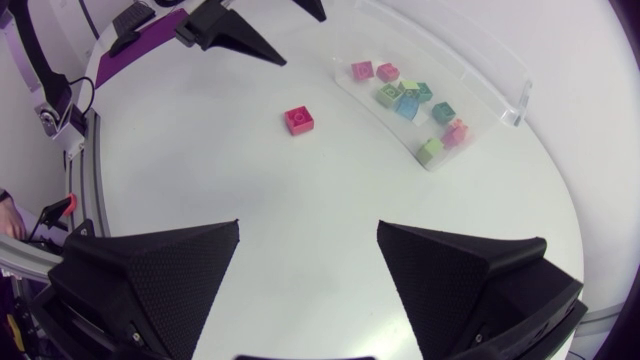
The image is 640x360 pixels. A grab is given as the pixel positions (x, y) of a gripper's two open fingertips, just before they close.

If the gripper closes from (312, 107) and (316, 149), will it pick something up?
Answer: No

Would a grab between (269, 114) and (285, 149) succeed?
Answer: No

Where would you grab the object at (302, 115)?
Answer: [[281, 131], [315, 117]]

